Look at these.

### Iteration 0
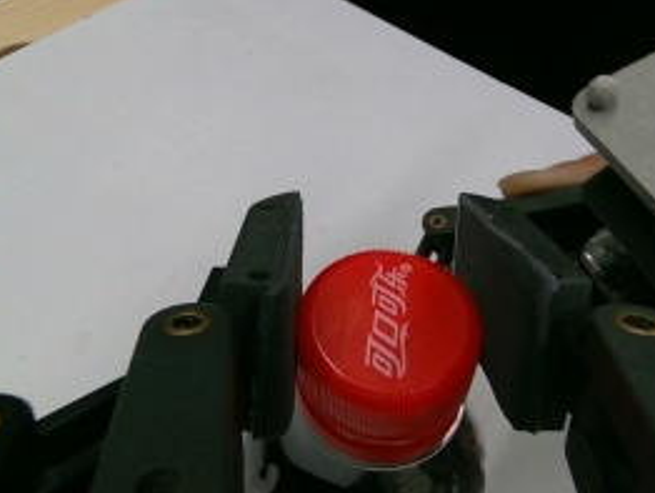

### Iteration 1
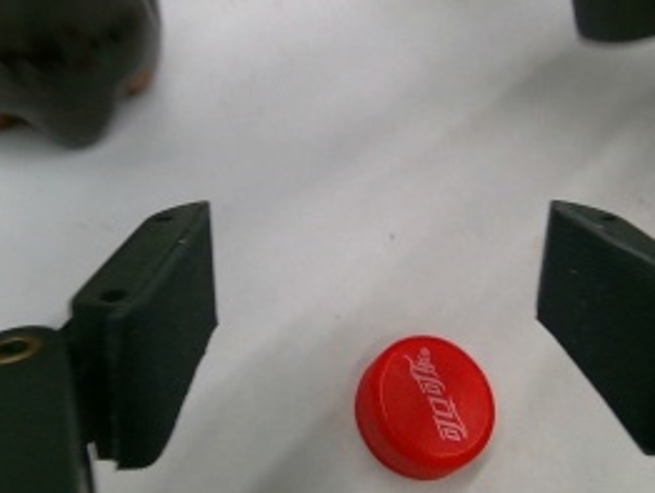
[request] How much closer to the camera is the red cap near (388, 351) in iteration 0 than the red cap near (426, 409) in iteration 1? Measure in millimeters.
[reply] 32
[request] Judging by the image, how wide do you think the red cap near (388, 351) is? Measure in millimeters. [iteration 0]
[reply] 29
